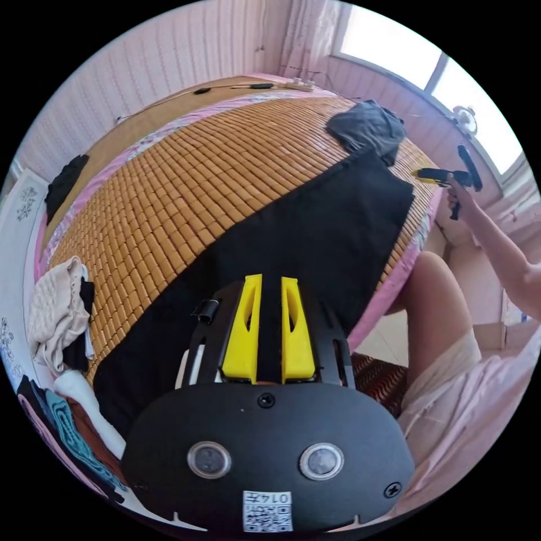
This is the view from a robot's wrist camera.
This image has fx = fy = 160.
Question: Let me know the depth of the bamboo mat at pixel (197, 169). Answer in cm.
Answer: I'd estimate 34.9 cm.

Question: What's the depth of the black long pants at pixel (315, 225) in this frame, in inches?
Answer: Its depth is about 11.7 in.

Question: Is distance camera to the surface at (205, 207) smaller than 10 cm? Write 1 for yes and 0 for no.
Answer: 0

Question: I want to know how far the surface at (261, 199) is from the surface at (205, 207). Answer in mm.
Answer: roughly 128 mm

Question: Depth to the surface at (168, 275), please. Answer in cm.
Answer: The depth is 26.9 cm.

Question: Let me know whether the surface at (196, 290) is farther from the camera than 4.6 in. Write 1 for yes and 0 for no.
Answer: 1

